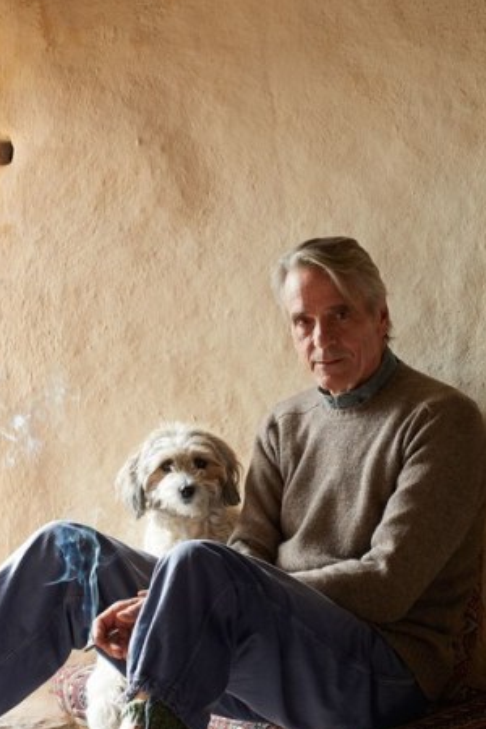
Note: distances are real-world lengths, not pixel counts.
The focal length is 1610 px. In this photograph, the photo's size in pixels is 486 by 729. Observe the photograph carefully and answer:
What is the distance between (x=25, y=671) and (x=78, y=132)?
1585 millimetres

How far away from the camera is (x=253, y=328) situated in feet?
13.1

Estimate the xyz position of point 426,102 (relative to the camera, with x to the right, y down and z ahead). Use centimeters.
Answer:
(42, -60, 368)

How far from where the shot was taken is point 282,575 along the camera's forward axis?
3.03 m

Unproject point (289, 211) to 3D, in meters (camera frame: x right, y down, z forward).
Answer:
(0.11, -0.37, 3.93)

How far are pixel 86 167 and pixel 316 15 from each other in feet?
2.44

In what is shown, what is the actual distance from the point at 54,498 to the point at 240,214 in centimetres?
91

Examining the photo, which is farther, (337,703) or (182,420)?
(182,420)

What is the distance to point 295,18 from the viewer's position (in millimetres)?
3910

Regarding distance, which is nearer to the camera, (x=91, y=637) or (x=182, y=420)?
(x=91, y=637)

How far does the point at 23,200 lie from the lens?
4.24 metres

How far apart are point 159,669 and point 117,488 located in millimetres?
1061

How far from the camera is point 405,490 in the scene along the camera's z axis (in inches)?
128

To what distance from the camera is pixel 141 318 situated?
13.6 ft

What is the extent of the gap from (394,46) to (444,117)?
0.23 meters

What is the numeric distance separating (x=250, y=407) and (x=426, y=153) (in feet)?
2.56

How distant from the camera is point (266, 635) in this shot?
2.97m

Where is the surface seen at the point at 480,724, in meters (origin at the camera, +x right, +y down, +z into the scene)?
(0.47, 0.71, 3.23)

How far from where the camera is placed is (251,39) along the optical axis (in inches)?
157

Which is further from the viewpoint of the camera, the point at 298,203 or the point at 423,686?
the point at 298,203

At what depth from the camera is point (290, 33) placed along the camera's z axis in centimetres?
392
